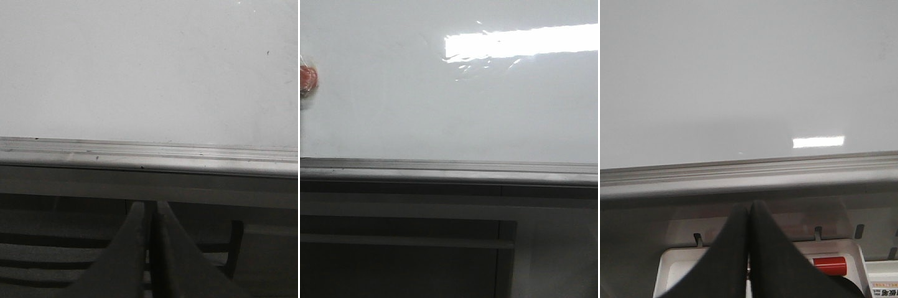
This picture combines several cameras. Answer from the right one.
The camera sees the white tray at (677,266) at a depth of 31.8 centimeters.
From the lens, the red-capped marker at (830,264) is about 30.8 centimeters away.
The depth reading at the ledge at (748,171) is 20.0 centimeters.
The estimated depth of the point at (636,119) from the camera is 20.4 centimeters.
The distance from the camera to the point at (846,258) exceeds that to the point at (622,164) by 10.3 centimeters.
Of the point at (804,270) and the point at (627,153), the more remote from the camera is the point at (627,153).
